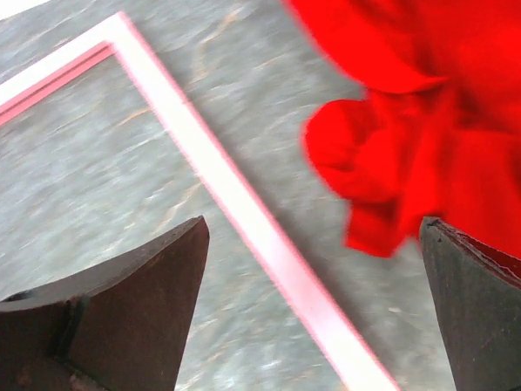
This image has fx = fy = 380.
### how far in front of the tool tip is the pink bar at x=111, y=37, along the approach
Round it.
22 cm

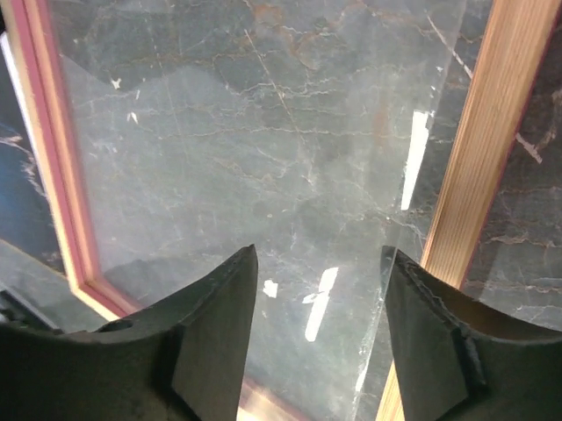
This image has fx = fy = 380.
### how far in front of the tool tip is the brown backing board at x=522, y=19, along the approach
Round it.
4 cm

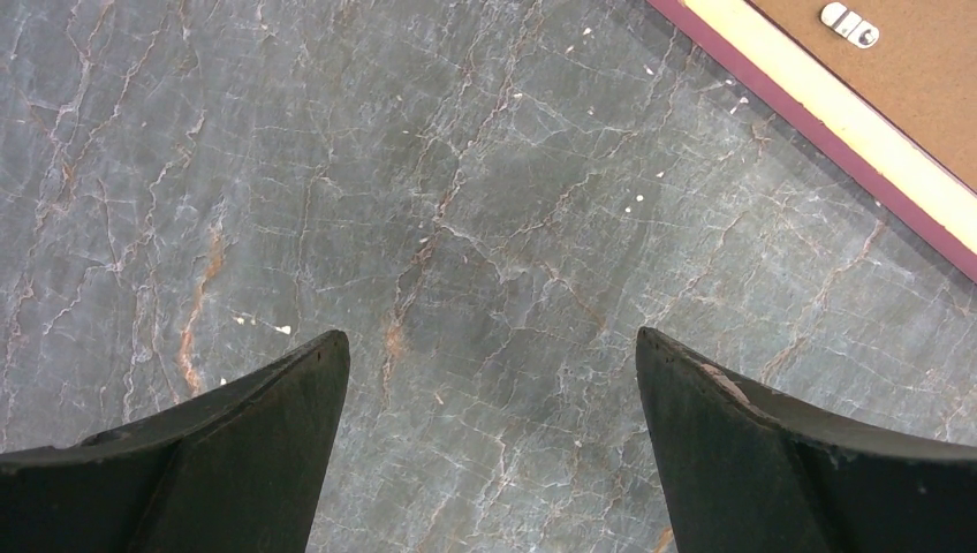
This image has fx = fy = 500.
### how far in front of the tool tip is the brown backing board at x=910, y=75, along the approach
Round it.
11 cm

